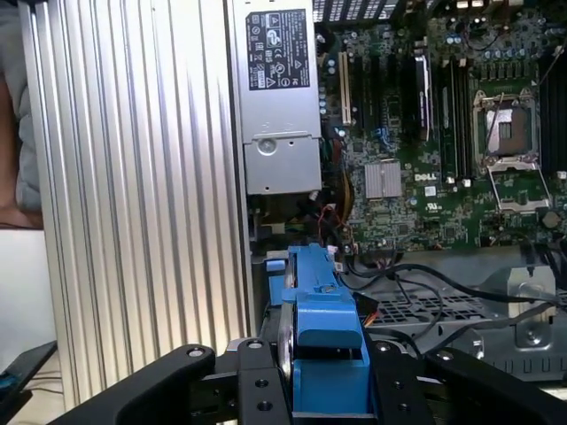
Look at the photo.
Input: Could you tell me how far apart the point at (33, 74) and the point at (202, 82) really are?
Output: 23.1cm
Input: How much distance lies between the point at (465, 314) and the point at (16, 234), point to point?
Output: 69.0cm
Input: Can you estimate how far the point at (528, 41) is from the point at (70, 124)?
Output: 59.6cm
